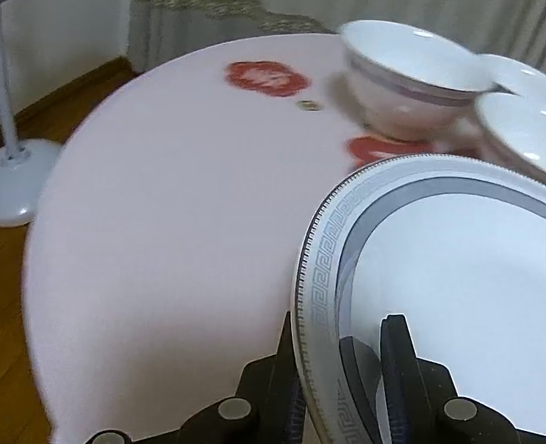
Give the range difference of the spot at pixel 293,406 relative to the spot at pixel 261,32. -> -147.0 centimetres
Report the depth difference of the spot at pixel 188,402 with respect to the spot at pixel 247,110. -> -19.9 centimetres
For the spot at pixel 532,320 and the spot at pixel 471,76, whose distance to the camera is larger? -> The spot at pixel 471,76
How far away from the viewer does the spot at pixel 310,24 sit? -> 142.6 centimetres
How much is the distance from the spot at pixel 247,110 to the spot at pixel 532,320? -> 30.2 centimetres
